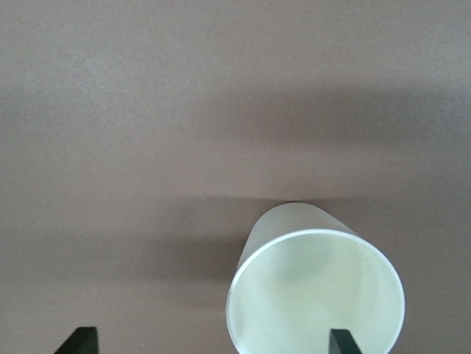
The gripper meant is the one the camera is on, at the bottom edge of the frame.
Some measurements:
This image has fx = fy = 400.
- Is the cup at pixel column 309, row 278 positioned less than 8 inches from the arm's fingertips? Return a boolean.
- true
